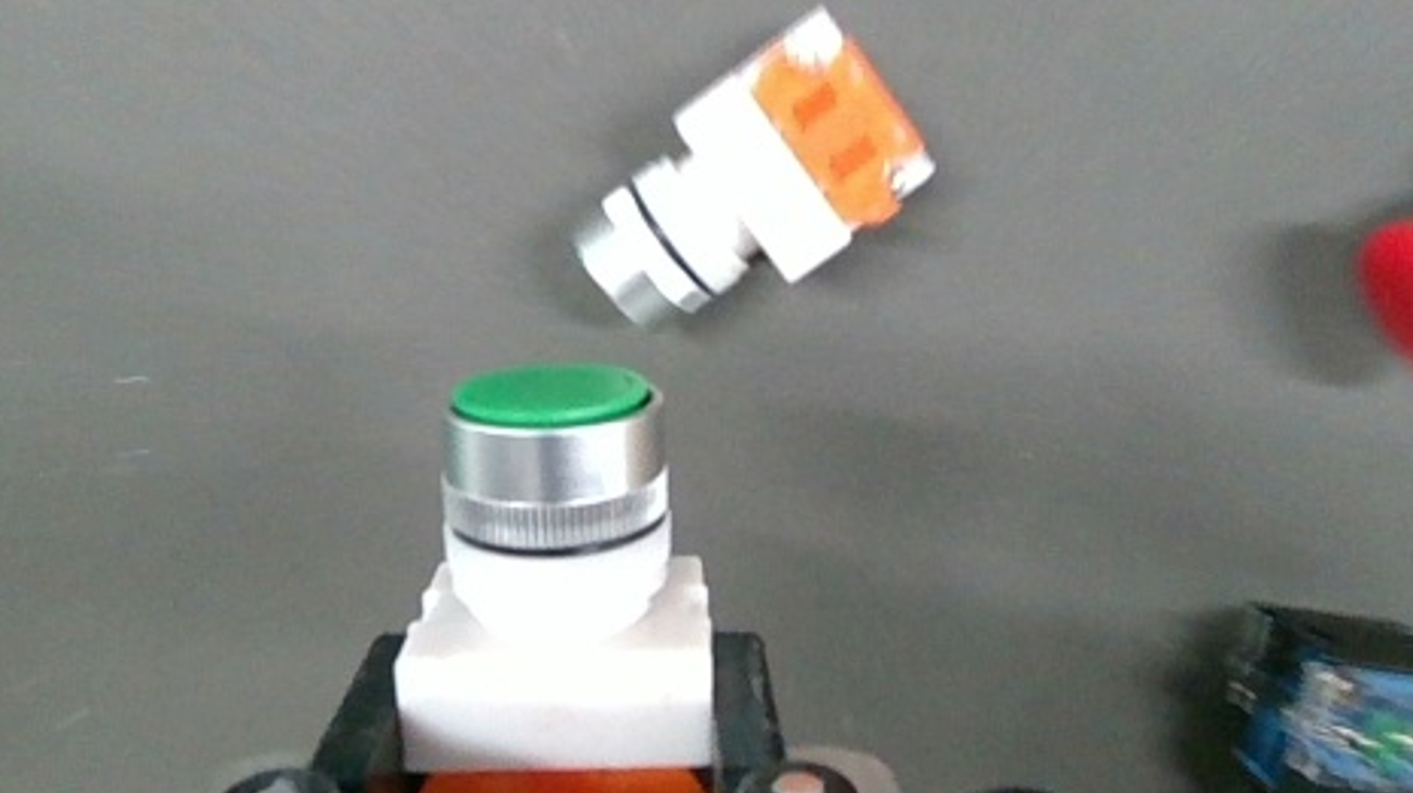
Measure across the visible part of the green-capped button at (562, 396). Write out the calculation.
True size ≈ 2.4 cm
Edge pixels: (454, 396), (648, 396)
Size in pixels = 648 − 454 = 194 px
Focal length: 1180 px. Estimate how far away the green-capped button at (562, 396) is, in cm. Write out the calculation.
Depth = focal length × true size / size in pixels = 1180 × 2.4 / 194 = 14.6 cm
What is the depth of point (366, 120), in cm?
24.4
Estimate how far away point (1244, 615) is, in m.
0.256
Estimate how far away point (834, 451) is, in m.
0.253
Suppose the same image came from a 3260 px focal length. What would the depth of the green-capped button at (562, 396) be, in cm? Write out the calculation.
Depth = focal length × true size / size in pixels = 3260 × 2.4 / 194 = 40.3 cm
